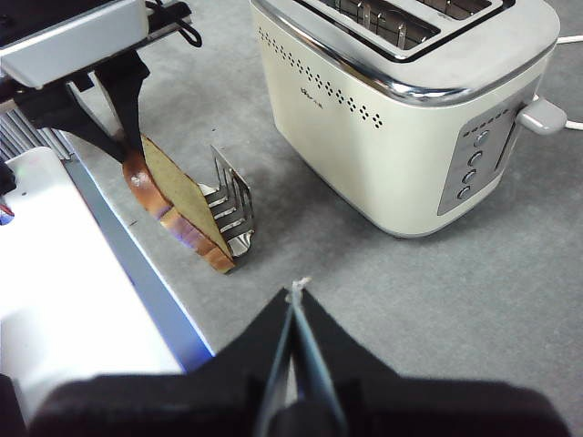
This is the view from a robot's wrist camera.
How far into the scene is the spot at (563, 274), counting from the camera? It's about 14.4 in away.
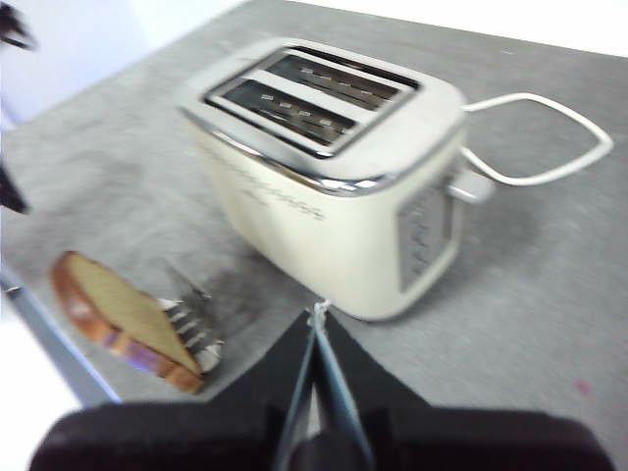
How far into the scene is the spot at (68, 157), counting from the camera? It's about 27.6 in away.
